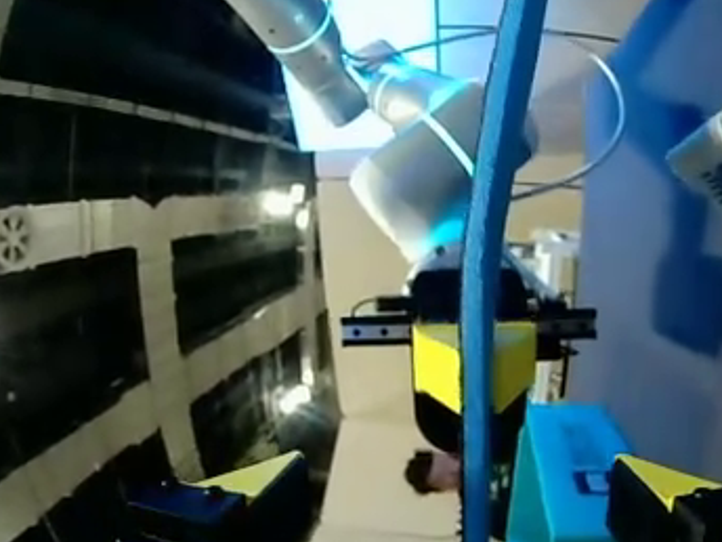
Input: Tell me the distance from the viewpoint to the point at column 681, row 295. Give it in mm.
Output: 391 mm
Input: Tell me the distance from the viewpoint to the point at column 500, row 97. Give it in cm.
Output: 9.2 cm
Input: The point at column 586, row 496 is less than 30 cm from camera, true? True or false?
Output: False
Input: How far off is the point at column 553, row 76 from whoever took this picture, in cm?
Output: 192.3 cm
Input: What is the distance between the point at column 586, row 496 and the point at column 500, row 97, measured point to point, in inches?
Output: 18.6 in
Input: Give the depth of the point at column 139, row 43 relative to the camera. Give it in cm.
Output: 353.2 cm
